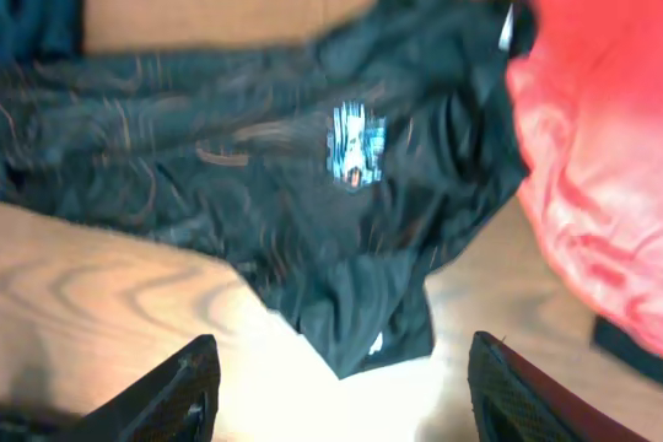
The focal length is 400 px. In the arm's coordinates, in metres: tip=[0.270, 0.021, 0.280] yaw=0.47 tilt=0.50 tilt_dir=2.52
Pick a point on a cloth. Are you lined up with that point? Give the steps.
Cloth: at (177, 147)
Going straight down, the gripper lands at: (417, 262)
Offset right in the image ≈ -0.268 m
Offset up in the image ≈ 0.118 m
Image right, in the arm's axes = (cos(yaw), sin(yaw)) = (cos(0.47), sin(0.47)) = (0.892, 0.453)
Image up, in the arm's axes = (-sin(yaw), cos(yaw)) = (-0.453, 0.892)
Move = offset right × image right + offset up × image up = -0.268 × (0.892, 0.453) + 0.118 × (-0.453, 0.892) = (-0.293, -0.016) m
New position = tip + move = (0.270, 0.021) + (-0.293, -0.016) = (-0.023, 0.005) m
Distance to move = √((-0.293)² + (-0.016)²) = 0.293 m
Lined up (within 0.02 m)? 0.293 ≥ 0.02, so no
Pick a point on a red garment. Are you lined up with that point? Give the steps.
Red garment: at (624, 84)
Going straight down, the gripper lands at: (417, 262)
Offset right in the image ≈ 0.166 m
Offset up in the image ≈ 0.151 m
Image right, in the arm's axes = (cos(yaw), sin(yaw)) = (cos(0.47), sin(0.47)) = (0.892, 0.453)
Image up, in the arm's axes = (-sin(yaw), cos(yaw)) = (-0.453, 0.892)
Move = offset right × image right + offset up × image up = 0.166 × (0.892, 0.453) + 0.151 × (-0.453, 0.892) = (0.080, 0.210) m
New position = tip + move = (0.270, 0.021) + (0.080, 0.210) = (0.350, 0.231) m
Distance to move = √(0.080² + 0.210²) = 0.225 m
Lined up (within 0.02 m)? 0.225 ≥ 0.02, so no
